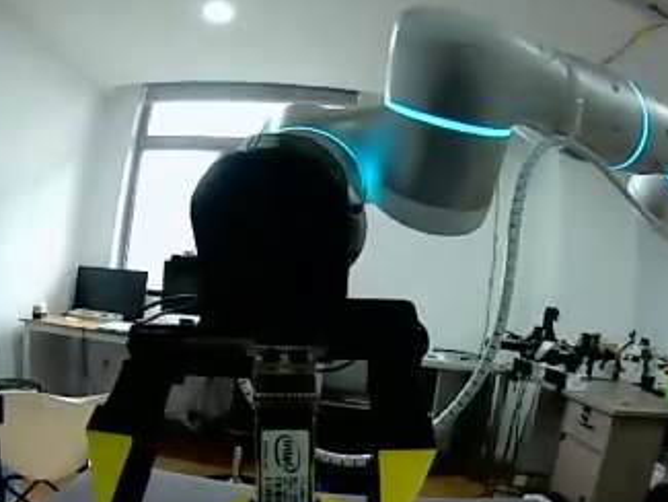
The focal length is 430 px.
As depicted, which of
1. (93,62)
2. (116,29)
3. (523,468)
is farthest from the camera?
(93,62)

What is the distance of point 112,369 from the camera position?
107.47 inches

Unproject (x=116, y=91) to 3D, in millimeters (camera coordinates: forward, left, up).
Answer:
(3130, 1740, 1419)

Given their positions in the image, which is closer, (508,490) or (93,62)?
(508,490)

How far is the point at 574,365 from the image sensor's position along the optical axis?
1.819m

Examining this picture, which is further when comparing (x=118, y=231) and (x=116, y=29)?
(x=118, y=231)

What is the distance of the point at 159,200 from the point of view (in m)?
3.148

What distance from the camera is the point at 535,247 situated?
2.932 metres

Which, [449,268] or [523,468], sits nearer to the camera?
[523,468]

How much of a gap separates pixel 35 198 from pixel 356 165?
2824 millimetres

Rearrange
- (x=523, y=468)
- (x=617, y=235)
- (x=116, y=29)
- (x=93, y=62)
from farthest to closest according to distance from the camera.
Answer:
1. (x=617, y=235)
2. (x=93, y=62)
3. (x=116, y=29)
4. (x=523, y=468)

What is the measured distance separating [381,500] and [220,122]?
3361 millimetres

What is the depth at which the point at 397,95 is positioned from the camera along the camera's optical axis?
29.2cm

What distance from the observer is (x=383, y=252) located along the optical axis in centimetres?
301.3

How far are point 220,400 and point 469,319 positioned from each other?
1.831 m

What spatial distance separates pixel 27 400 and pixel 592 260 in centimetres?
340.7

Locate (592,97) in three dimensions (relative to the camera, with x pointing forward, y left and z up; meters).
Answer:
(0.298, -0.214, 0.137)

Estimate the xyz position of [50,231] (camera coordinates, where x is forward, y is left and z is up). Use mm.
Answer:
(2531, 1928, 220)

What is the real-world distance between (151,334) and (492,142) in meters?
0.247

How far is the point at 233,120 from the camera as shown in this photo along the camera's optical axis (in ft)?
10.437

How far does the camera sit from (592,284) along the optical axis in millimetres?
2799

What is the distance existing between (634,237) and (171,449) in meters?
3.737

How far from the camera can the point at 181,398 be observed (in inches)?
109.04
